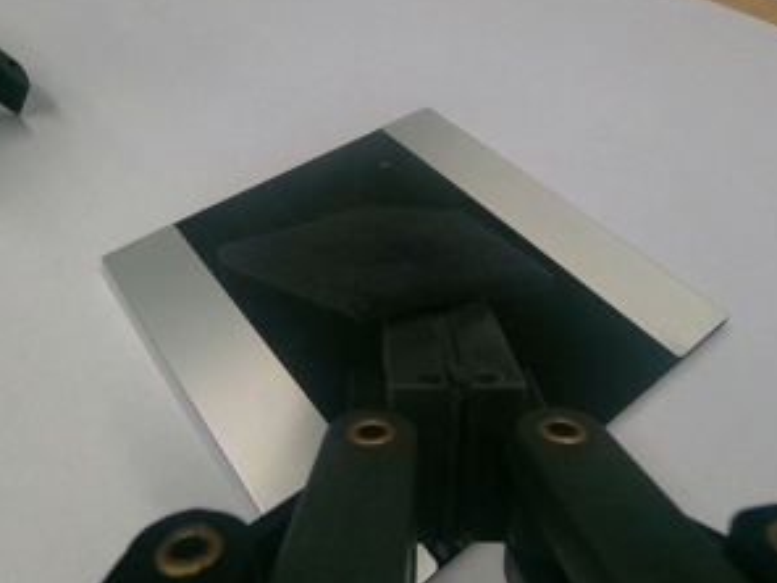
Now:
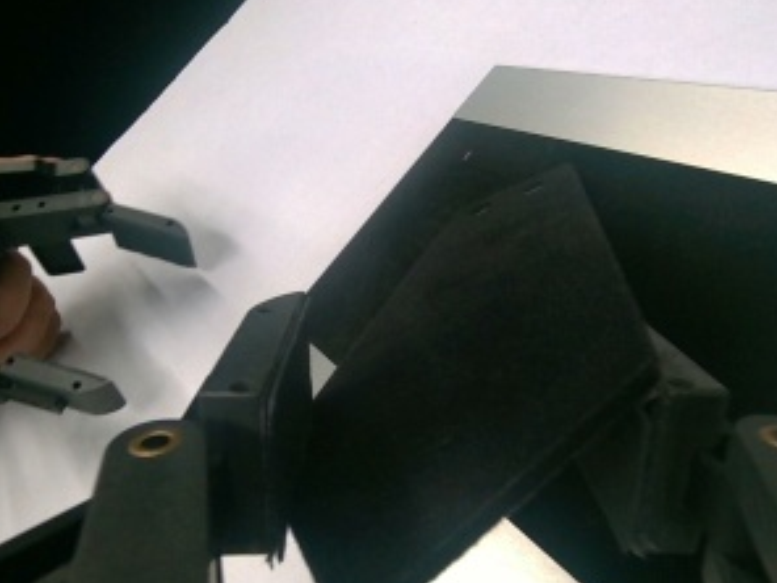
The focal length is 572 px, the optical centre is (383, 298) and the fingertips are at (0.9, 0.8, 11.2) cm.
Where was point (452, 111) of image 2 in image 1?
[381, 124]
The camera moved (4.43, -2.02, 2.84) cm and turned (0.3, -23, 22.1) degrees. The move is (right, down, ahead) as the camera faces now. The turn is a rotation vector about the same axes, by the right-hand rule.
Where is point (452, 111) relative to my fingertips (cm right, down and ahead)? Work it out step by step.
Match in image 1: (381, 124)
Lens distortion: small
With the camera's turn undone = (381, 124) rotated by (-0.3, 23, -22.1) degrees = (545, 86)
Parallax in x = 545 - 452 = 93 px
Pixels from centre = 545 - 383 = 162 px
Depth = (focal length · move right - pixels from centre · move ahead) / parallax = (572 · 4.43 - 162 · 2.84) / 93 = (2533.96 - 460.08) / 93 = 2073.88 / 93 = 22.3 cm
Right of the camera = (x - centre x) · depth / focal length = (452 - 383) · 22.3 / 572 = 2.7 cm
Down from the camera = (y - centre y) · depth / focal length = (111 - 298) · 22.3 / 572 = -7.3 cm
Offset = (right, down, depth) - fingertips = (2.7, -7.3, 22.3) - (0.9, 0.8, 11.2) = (1.8, -8.1, 11.1) cm
Is that point where the fingertips would close? no
